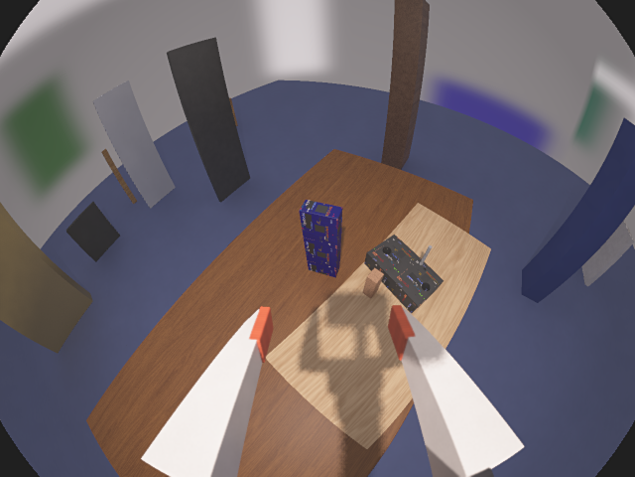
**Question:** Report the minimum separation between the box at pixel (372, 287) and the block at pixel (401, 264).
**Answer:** 24 millimetres

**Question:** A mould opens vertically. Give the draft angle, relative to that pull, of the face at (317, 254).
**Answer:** 0 deg

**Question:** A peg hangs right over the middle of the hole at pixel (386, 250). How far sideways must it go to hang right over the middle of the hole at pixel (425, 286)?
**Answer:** 130 millimetres

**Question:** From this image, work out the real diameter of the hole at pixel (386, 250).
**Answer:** 23 millimetres

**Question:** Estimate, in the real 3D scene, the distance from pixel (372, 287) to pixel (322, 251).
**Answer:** 133 millimetres

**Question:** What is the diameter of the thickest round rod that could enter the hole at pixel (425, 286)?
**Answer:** 22 millimetres

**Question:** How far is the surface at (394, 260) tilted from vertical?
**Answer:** 90 deg

